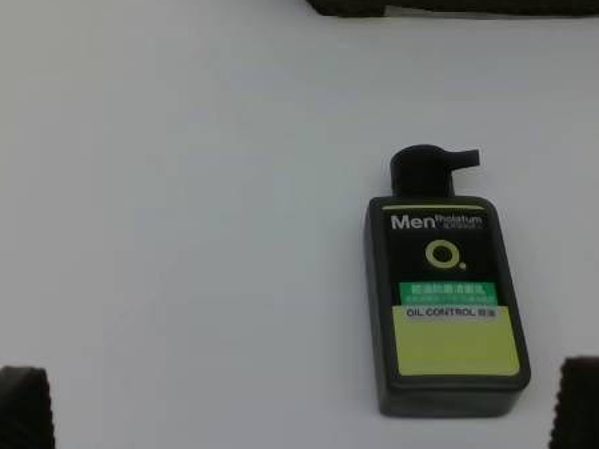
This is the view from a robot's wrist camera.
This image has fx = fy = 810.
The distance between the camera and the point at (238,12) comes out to 53.9 cm.
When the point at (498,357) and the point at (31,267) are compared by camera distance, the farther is the point at (31,267).
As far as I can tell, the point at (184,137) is 48.0 cm from the camera.
